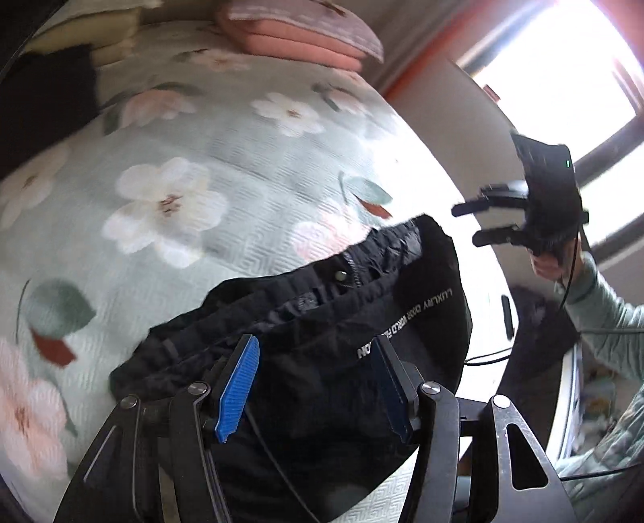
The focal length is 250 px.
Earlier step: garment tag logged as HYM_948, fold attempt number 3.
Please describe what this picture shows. A black garment with white lettering lies on a floral-covered bed in front of a black gripper, while a person at the right holds another black gripper device near a window.
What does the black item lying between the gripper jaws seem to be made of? Fabric
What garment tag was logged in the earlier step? HYM_948
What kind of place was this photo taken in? It is a bedroom with a bright window.
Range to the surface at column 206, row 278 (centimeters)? 30.8
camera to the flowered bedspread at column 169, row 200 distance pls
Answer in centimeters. 31.6
